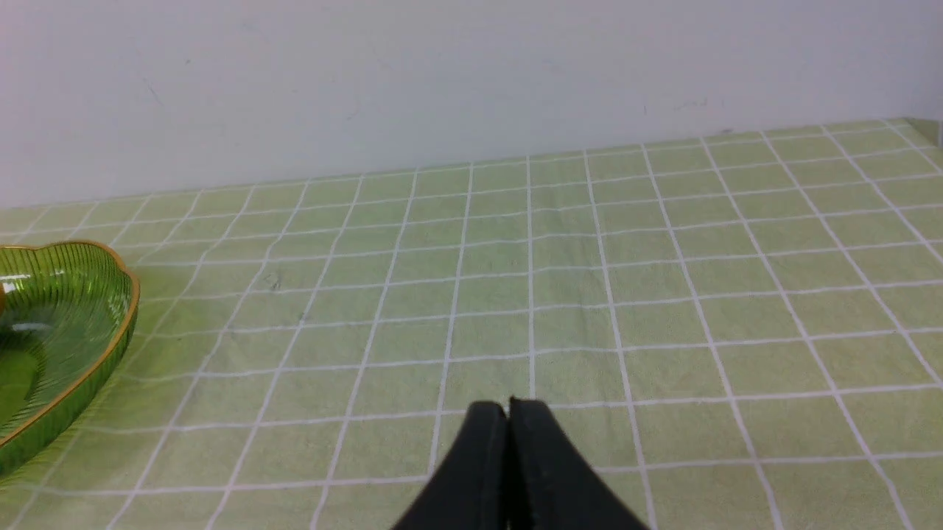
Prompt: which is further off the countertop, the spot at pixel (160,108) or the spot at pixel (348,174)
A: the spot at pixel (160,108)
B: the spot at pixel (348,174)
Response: A

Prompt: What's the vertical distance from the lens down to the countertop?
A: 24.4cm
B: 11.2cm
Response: A

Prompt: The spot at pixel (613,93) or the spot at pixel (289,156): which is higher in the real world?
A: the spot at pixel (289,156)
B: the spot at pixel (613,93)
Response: B

